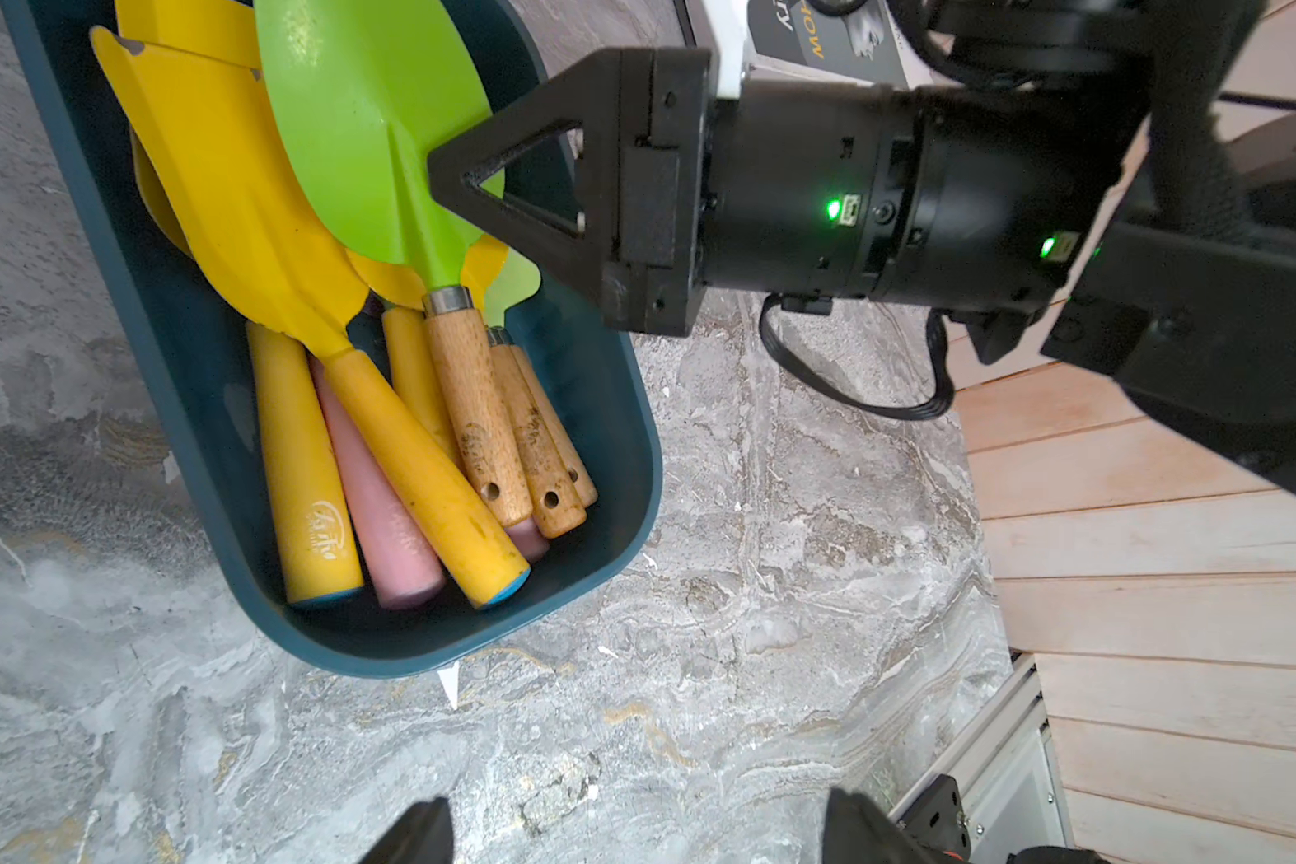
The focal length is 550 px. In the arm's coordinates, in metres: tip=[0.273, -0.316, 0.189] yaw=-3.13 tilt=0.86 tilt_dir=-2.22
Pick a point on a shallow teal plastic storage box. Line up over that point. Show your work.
Shallow teal plastic storage box: at (595, 366)
Spot straight below the gripper: (399, 694)
Error right in the picture ≈ 0.060 m
Error up in the picture ≈ 0.131 m
Picture right, in the arm's axes = (cos(yaw), sin(yaw)) = (cos(-3.13), sin(-3.13)) = (-1.000, -0.012)
Picture up, in the arm's axes = (-sin(yaw), cos(yaw)) = (0.012, -1.000)
Move = error right * picture right + error up * picture up = 0.060 * (-1.000, -0.012) + 0.131 * (0.012, -1.000) = (-0.058, -0.132) m
New position = tip + move = (0.273, -0.316) + (-0.058, -0.132) = (0.215, -0.448) m
Distance to move = sqrt((-0.058)^2 + (-0.132)^2) = 0.144 m
Lined up before moving (within 0.02 m)? 0.144 >= 0.02, so no
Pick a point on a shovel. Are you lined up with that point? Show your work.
Shovel: at (270, 256)
Spot straight below the gripper: (399, 694)
Error right in the picture ≈ -0.060 m
Error up in the picture ≈ 0.141 m
Picture right, in the arm's axes = (cos(yaw), sin(yaw)) = (cos(-3.13), sin(-3.13)) = (-1.000, -0.012)
Picture up, in the arm's axes = (-sin(yaw), cos(yaw)) = (0.012, -1.000)
Move = error right * picture right + error up * picture up = -0.060 * (-1.000, -0.012) + 0.141 * (0.012, -1.000) = (0.062, -0.140) m
New position = tip + move = (0.273, -0.316) + (0.062, -0.140) = (0.335, -0.456) m
Distance to move = sqrt(0.062^2 + (-0.140)^2) = 0.153 m
Lined up (within 0.02 m)? 0.153 >= 0.02, so no
